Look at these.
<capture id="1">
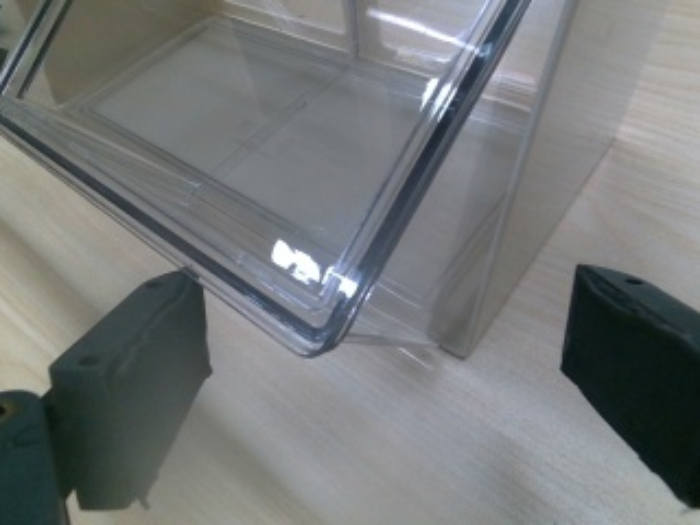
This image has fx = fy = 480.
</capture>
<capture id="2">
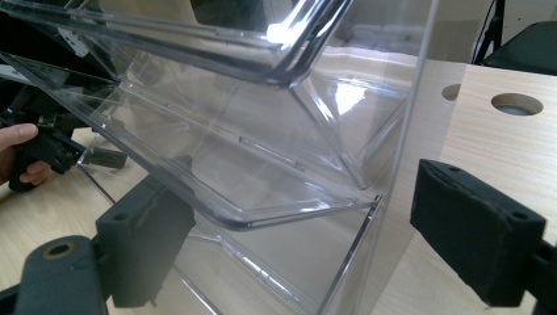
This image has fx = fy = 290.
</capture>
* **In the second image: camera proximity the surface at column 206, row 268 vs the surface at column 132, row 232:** the surface at column 132, row 232
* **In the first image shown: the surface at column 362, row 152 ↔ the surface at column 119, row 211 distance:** 133 mm
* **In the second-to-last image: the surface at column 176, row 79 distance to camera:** 278 mm
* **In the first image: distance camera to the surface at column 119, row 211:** 107 mm
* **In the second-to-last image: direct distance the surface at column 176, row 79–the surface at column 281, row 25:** 75 mm
